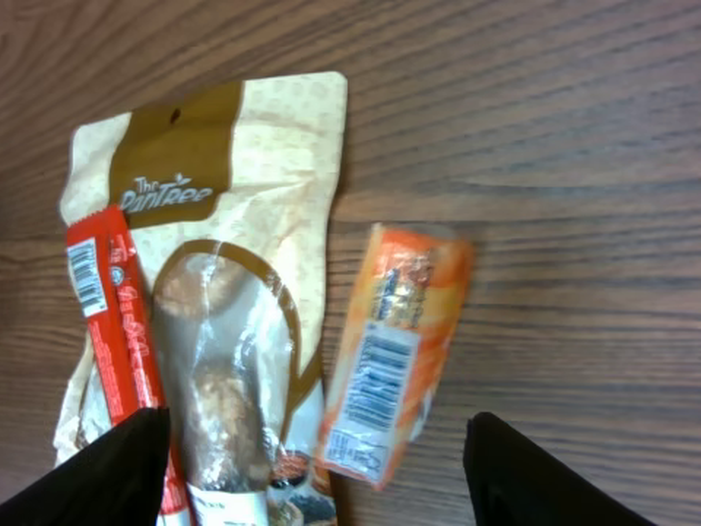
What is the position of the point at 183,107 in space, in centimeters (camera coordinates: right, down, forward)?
(-7.4, -6.8, 20.3)

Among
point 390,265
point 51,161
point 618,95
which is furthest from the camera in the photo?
point 51,161

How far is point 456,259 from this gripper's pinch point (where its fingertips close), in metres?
0.062

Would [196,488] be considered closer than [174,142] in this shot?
Yes

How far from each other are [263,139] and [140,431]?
0.128 metres

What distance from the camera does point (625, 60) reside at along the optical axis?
15.8 cm

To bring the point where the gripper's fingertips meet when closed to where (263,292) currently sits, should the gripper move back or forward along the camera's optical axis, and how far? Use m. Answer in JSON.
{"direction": "forward", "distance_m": 0.086}

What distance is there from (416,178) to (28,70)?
23.3cm

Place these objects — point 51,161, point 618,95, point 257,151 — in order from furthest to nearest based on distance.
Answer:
point 51,161, point 257,151, point 618,95

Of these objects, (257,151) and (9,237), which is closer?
(257,151)

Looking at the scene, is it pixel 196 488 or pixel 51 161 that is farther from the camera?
pixel 51 161

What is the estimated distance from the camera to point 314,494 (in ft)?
0.588

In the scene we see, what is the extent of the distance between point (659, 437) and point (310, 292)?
4.94 inches

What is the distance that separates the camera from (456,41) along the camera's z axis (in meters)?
0.176

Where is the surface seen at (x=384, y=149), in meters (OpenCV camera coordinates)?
(0.013, -0.044, 0.185)

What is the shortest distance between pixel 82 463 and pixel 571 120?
168mm

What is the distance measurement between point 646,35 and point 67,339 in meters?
0.287

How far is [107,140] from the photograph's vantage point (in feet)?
0.743

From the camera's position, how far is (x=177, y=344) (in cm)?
18.6

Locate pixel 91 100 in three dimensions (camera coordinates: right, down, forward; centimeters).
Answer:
(-13.6, -8.5, 23.8)

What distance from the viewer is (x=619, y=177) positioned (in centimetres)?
15.9

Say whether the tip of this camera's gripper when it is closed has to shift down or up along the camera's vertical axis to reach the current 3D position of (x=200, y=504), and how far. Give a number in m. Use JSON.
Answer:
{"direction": "down", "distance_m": 0.057}

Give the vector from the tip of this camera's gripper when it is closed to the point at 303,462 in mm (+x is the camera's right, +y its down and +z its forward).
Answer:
(-12, 42, 86)

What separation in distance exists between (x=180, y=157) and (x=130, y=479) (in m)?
0.148

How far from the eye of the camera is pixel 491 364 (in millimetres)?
173

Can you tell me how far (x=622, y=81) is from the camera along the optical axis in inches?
6.23

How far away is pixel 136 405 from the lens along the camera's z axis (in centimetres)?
18.3
